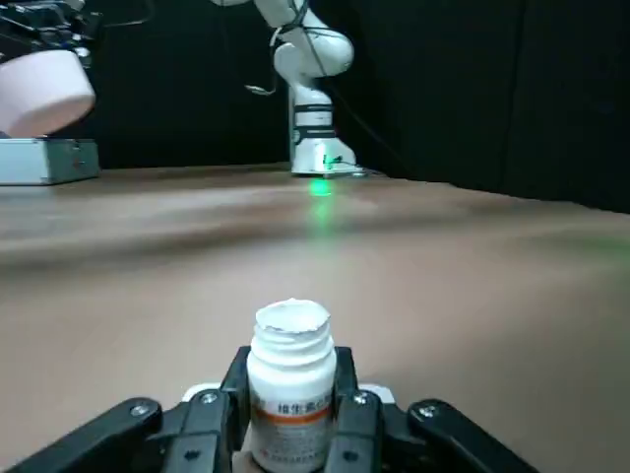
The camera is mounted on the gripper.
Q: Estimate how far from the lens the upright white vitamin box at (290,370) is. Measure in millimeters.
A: It's 125 mm away.
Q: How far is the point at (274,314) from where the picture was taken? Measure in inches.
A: Depth: 5.4 in.
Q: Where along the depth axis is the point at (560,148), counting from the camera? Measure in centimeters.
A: I'd say 66.5 cm.
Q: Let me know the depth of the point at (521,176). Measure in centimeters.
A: Approximately 74.3 cm.
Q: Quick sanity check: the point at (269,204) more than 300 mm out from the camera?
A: yep
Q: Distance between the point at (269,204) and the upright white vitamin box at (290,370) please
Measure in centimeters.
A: My estimate is 57.3 cm.
